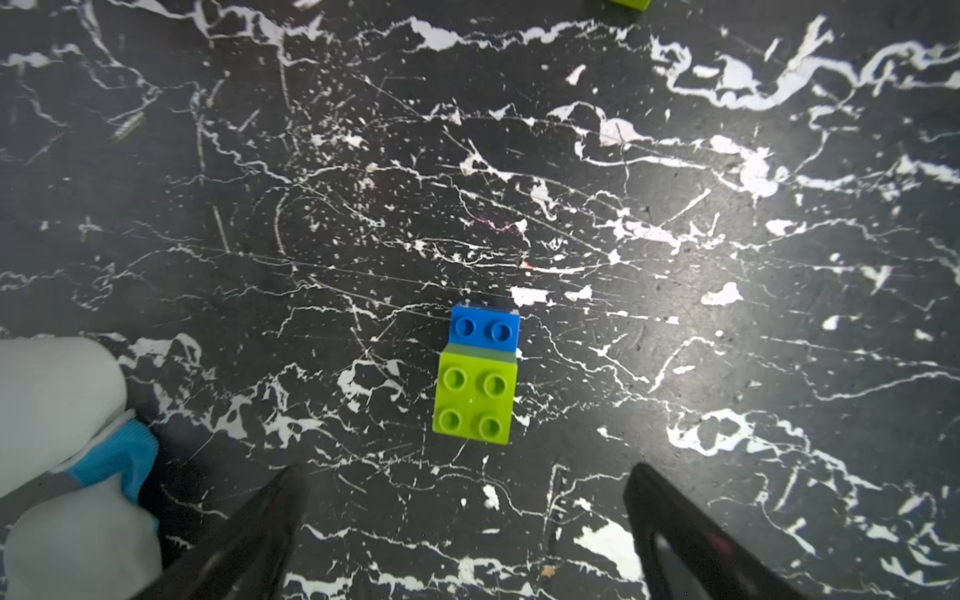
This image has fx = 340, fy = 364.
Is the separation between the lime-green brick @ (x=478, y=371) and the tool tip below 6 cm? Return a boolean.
true
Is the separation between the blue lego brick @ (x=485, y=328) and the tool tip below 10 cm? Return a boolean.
true
